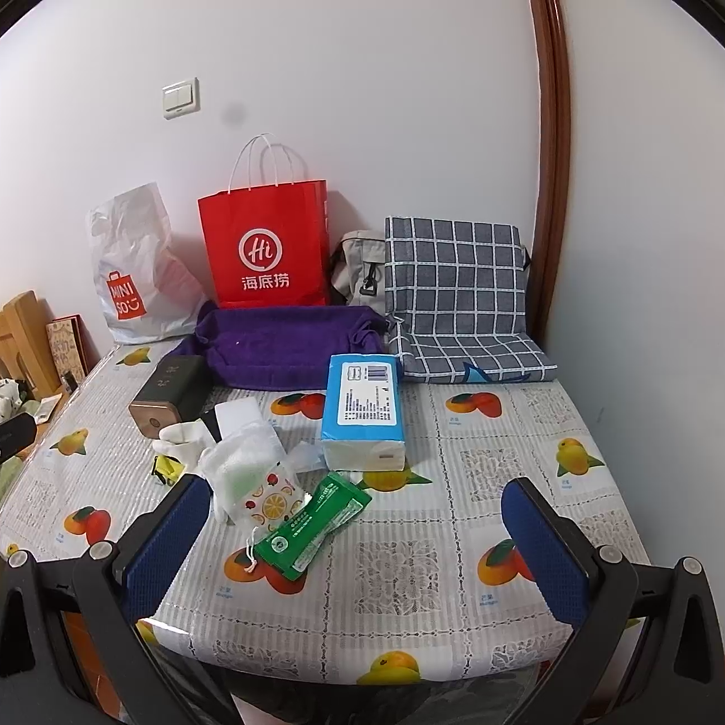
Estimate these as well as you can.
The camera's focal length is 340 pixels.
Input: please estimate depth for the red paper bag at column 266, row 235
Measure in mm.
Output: 574
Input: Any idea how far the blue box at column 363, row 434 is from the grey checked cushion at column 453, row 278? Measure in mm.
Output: 356
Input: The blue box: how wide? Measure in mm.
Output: 86
